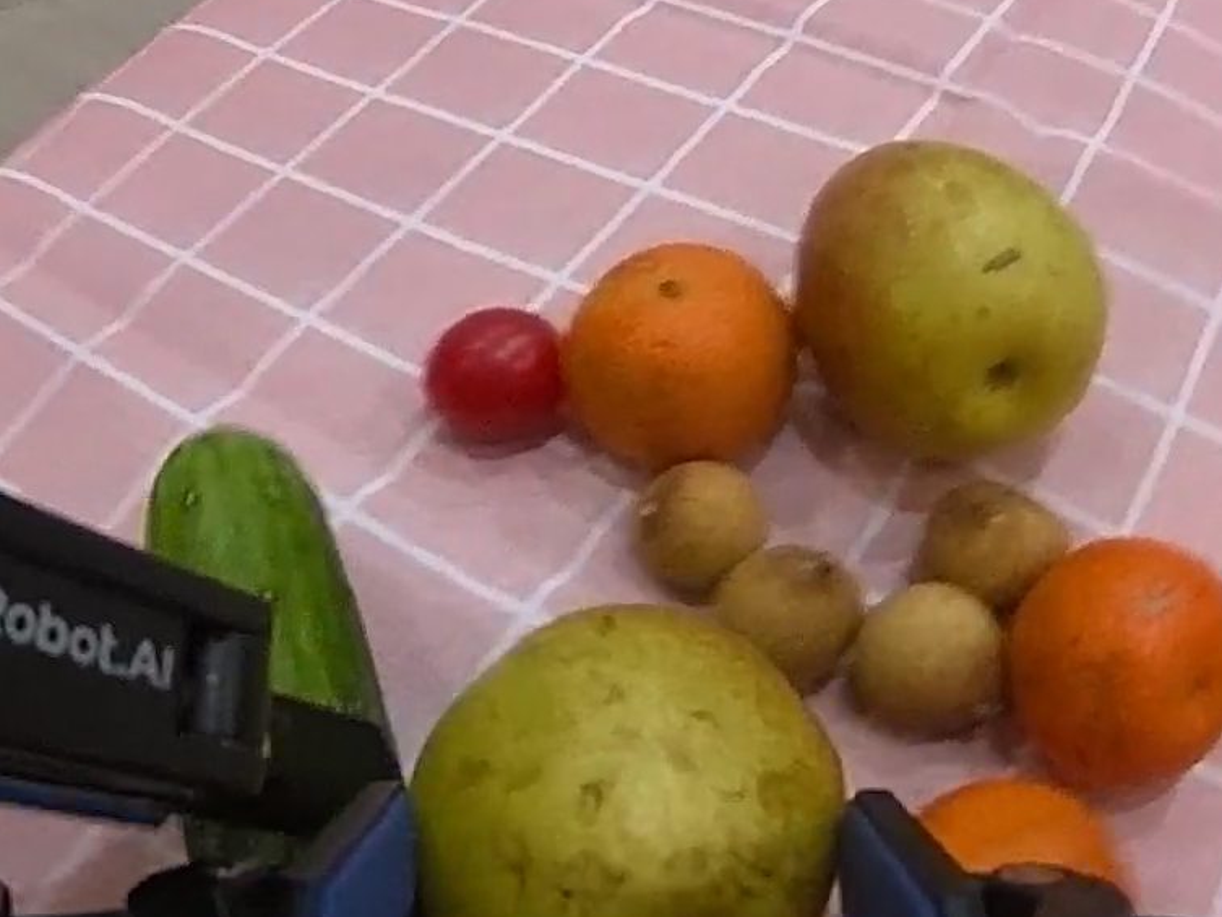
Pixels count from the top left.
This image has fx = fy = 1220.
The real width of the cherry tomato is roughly 2.8 centimetres.
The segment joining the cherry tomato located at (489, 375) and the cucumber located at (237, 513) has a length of 6.6 centimetres.
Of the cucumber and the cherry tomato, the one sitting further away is the cherry tomato.
